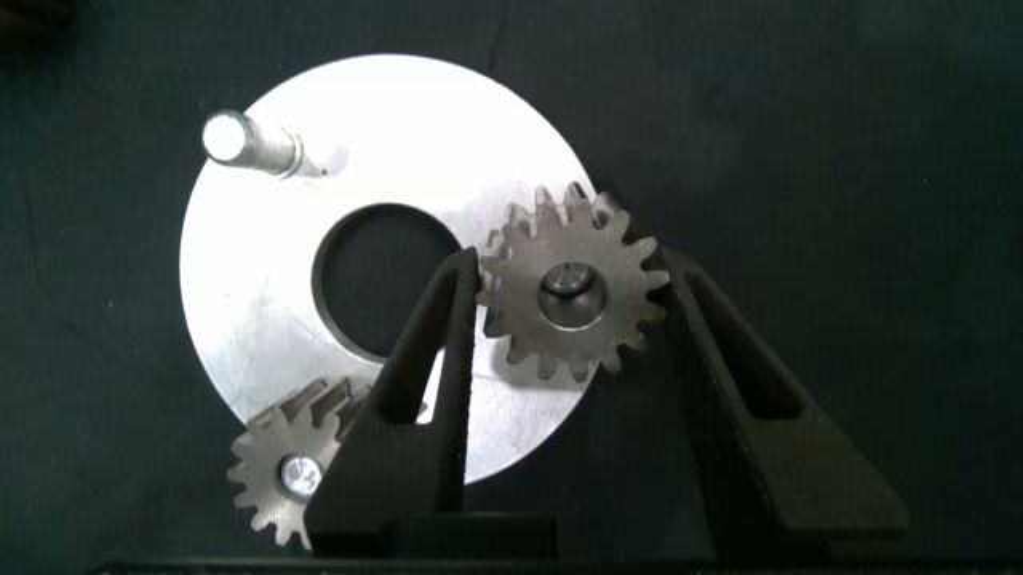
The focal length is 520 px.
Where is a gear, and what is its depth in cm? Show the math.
Location: (569, 281)
Opposite edges: (567, 362), (582, 195)
Size in pixels = sqrt((582 - 567)^2 + (362 - 195)^2) = 168 px
Real size: about 3.6 cm
Distance from the camera = focal length * real size / size in pixels = 520 * 3.6 / 168 = 11.1 cm
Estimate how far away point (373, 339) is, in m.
0.172
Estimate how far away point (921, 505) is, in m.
0.168
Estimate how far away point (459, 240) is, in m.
0.160
